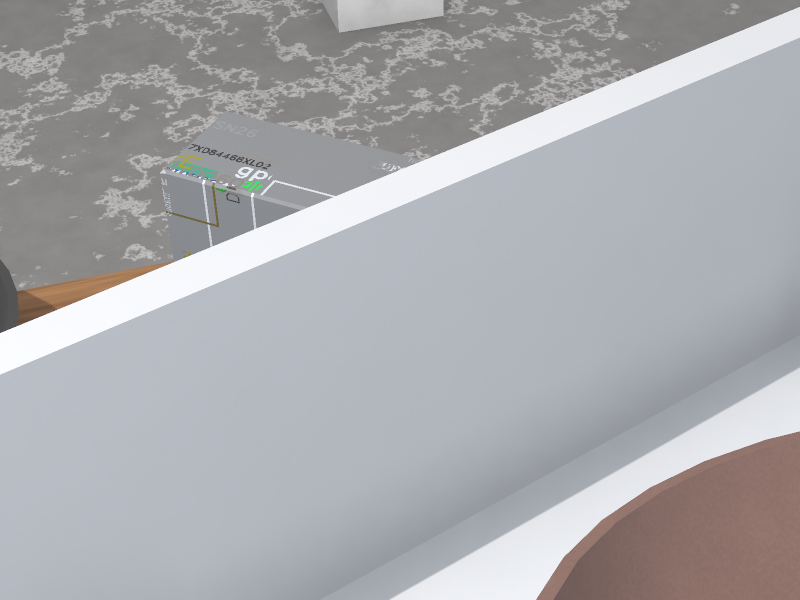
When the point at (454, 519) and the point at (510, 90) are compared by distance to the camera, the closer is the point at (454, 519).
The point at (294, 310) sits 31.5 cm from the camera.
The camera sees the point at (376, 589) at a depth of 38.1 cm.
